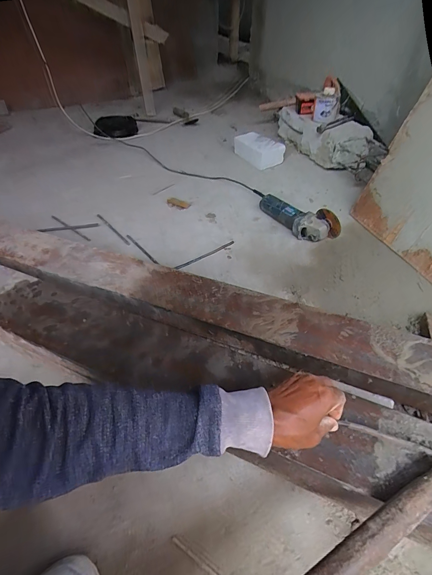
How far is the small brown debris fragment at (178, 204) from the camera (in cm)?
106.7
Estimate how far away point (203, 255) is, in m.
0.871
